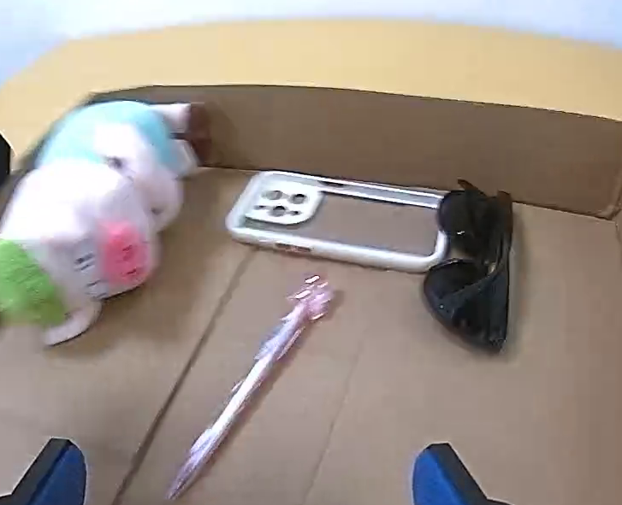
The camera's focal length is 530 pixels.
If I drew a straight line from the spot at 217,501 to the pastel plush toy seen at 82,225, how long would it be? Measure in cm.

16.3 cm

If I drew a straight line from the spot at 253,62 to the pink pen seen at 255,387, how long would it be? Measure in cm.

50.4 cm

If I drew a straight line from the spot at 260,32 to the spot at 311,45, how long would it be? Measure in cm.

11.6 cm

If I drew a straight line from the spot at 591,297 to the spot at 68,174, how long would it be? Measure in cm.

34.0 cm

